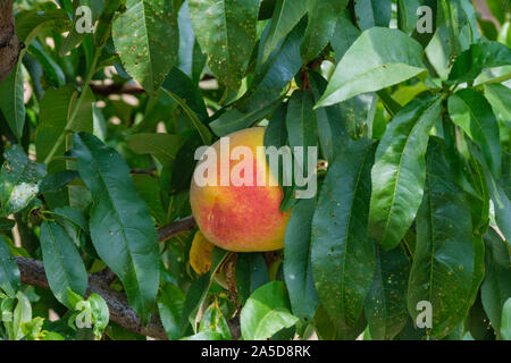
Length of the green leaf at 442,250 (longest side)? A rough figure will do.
4 in
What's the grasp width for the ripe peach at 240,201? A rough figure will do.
3 in
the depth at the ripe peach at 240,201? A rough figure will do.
30 in
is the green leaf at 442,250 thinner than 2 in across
yes
